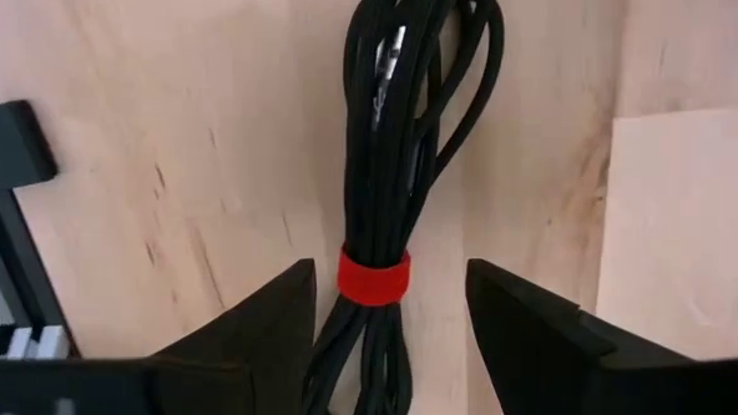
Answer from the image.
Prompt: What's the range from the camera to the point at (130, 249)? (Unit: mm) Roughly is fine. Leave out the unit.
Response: 140

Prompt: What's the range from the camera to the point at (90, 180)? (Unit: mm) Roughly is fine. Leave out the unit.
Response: 130

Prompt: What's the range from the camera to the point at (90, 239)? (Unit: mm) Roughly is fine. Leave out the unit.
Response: 139

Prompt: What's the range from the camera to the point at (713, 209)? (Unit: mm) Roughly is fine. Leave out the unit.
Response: 130

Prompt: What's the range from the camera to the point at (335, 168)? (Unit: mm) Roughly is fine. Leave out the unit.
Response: 128

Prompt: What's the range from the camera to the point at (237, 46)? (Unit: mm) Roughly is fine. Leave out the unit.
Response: 116

